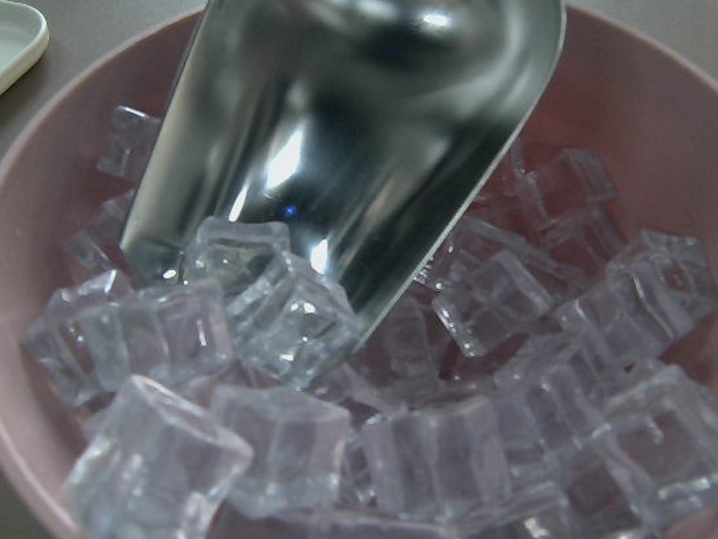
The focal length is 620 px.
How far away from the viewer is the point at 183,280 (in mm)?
166

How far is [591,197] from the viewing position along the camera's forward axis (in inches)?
8.37

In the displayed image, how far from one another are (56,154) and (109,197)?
0.070 ft

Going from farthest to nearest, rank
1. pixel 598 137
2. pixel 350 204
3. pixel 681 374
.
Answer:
pixel 598 137, pixel 350 204, pixel 681 374

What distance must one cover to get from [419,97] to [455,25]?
0.069 ft

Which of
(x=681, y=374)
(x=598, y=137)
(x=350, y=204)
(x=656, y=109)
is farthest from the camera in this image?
(x=598, y=137)

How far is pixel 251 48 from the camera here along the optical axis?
6.73 inches

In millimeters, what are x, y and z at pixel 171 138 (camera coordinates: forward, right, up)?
(176, -53, 37)

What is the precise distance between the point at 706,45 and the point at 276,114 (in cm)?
29.7

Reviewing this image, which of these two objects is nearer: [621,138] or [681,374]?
[681,374]

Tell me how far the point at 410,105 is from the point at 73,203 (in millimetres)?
111

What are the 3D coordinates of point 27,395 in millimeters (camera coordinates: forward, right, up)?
(149, -79, -30)

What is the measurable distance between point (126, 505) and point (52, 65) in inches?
12.41

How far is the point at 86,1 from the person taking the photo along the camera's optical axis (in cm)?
38.7

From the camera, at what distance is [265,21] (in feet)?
0.56

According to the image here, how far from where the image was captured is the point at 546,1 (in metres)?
0.16

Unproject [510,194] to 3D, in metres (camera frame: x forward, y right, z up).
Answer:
(0.220, 0.055, 0.027)

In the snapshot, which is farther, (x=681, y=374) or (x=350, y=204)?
(x=350, y=204)

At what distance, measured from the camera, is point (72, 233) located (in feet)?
0.64

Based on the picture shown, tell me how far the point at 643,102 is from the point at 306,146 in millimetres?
116

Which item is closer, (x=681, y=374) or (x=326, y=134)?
(x=681, y=374)

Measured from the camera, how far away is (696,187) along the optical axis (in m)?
0.19

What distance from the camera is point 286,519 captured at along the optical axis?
0.404ft
